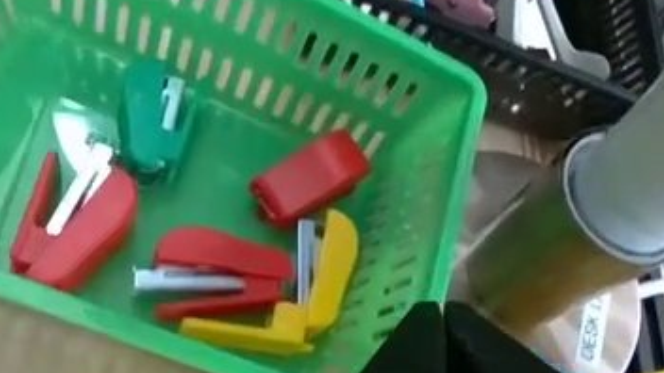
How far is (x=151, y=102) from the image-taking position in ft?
0.645

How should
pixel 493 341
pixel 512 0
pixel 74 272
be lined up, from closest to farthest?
pixel 493 341 < pixel 74 272 < pixel 512 0

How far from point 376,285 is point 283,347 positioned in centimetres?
3.2

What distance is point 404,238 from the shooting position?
7.01 inches

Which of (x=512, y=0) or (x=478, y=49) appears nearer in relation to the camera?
(x=478, y=49)

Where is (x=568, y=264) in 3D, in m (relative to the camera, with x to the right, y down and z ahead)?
(0.063, 0.021, 0.157)

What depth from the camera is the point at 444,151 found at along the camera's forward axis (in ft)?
0.607

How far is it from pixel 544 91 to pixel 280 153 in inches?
4.08

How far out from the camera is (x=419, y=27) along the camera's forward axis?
0.214 meters

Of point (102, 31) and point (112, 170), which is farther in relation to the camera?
point (102, 31)

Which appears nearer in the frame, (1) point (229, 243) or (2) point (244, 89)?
(1) point (229, 243)

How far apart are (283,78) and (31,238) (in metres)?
0.091

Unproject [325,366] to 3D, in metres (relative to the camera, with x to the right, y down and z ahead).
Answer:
(-0.002, 0.053, 0.178)

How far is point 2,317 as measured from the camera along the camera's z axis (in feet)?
0.554

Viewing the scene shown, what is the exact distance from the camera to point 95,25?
205mm

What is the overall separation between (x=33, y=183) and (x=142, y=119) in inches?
1.41

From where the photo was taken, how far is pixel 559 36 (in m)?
0.258

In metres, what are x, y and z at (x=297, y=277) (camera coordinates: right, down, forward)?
(-0.010, 0.028, 0.189)

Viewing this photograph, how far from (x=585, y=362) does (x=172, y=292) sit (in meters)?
0.134

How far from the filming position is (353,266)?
19.7 cm

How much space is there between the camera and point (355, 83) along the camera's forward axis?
204 mm

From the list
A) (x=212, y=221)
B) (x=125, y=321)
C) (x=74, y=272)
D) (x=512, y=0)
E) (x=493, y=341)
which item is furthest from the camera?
(x=512, y=0)

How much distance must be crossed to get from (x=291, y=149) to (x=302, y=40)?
40 mm
